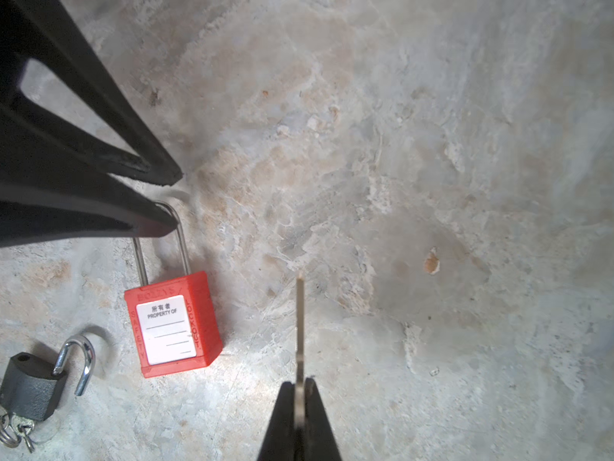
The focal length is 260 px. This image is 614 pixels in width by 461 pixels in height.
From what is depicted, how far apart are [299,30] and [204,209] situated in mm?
104

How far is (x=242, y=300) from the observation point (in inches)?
5.72

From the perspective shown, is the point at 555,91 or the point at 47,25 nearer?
the point at 47,25

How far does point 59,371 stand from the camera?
0.146 m

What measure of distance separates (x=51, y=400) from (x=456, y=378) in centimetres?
23.8

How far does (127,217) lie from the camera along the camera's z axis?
0.094 meters

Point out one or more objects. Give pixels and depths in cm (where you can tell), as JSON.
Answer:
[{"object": "brass key", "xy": [299, 319]}, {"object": "marble tabletop", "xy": [455, 200], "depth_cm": 13.9}]

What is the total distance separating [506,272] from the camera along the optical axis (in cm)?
13.7

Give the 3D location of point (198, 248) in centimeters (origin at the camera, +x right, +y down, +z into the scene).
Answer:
(-6.4, 1.0, 14.7)

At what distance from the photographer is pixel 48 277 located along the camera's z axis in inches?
6.03

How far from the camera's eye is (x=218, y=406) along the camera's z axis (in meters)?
0.146

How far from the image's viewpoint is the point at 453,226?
0.139 m

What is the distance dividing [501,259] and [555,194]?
0.125ft

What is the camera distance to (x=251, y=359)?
0.475ft

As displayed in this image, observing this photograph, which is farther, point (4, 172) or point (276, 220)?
point (276, 220)

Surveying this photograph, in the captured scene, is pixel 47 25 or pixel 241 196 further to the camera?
pixel 241 196

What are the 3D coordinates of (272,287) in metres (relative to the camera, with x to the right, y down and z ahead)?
(-0.020, 0.031, 0.144)

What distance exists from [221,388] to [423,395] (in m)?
0.114
